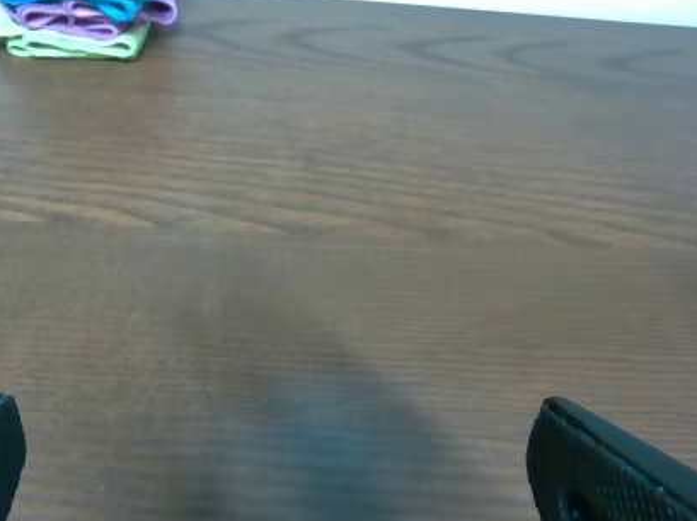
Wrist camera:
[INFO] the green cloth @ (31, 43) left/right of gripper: Left
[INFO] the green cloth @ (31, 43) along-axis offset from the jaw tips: 38.1 cm
